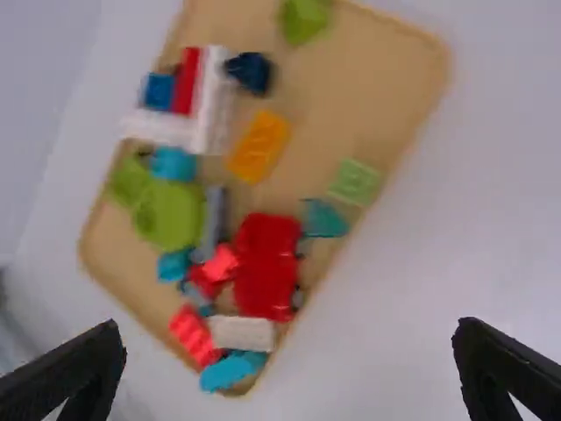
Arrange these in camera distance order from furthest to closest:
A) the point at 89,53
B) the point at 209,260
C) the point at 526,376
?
the point at 89,53 > the point at 209,260 > the point at 526,376

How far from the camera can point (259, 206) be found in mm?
330

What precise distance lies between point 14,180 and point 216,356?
0.336 metres

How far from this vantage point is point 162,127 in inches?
13.16

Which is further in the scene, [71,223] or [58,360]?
[71,223]

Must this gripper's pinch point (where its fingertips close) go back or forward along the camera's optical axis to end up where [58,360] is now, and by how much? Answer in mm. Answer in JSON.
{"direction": "back", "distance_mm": 25}

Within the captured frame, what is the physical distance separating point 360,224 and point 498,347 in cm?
22.6

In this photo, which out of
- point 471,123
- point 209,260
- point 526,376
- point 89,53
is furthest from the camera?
point 89,53

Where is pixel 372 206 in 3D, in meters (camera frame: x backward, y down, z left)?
(-0.297, -0.006, -0.073)

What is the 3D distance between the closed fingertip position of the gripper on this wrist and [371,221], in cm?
21.7

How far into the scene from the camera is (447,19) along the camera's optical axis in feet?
0.893

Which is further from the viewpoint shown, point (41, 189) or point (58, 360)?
point (41, 189)

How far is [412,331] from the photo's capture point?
0.289 meters

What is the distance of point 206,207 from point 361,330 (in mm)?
175

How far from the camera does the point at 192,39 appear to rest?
348 millimetres

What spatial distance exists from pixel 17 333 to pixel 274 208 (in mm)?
411

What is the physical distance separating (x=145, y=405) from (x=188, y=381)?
0.072 m

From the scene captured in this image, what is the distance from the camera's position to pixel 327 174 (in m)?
0.306

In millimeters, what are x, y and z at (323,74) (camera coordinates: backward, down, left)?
(-303, -124, -32)

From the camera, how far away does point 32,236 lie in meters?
0.445

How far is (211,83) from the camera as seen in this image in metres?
0.300

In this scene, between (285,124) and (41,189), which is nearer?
(285,124)

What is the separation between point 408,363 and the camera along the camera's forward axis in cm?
29.1

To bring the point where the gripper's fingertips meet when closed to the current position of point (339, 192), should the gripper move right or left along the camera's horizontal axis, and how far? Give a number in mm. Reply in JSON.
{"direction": "right", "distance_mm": 41}

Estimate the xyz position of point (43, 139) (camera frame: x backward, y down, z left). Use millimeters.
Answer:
(-419, -92, 303)

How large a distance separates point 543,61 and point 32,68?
19.43 inches

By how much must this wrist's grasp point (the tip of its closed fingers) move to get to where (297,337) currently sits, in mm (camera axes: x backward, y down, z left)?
(-229, 82, -8)
